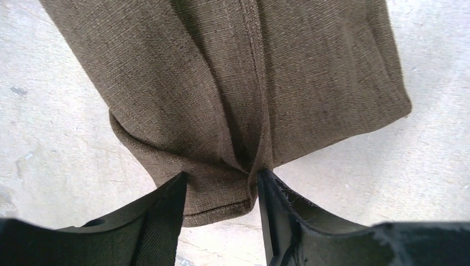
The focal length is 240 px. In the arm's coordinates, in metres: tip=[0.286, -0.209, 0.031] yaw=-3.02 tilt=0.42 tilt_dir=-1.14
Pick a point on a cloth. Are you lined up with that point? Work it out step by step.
Cloth: pixel (239, 82)
Going straight down, the gripper lands at: (226, 175)
Error right in the picture ≈ 0.008 m
Error up in the picture ≈ 0.056 m
Picture right, in the arm's axes = (cos(yaw), sin(yaw)) = (cos(-3.02), sin(-3.02)) = (-0.993, -0.121)
Picture up, in the arm's axes = (-sin(yaw), cos(yaw)) = (0.121, -0.993)
Move = error right × picture right + error up × picture up = 0.008 × (-0.993, -0.121) + 0.056 × (0.121, -0.993) = (-0.001, -0.057) m
Goal = tip + move = (0.286, -0.209) + (-0.001, -0.057) = (0.285, -0.266) m
Distance to move = √((-0.001)² + (-0.057)²) = 0.057 m
Lined up (within 0.02 m)? 0.057 ≥ 0.02, so no
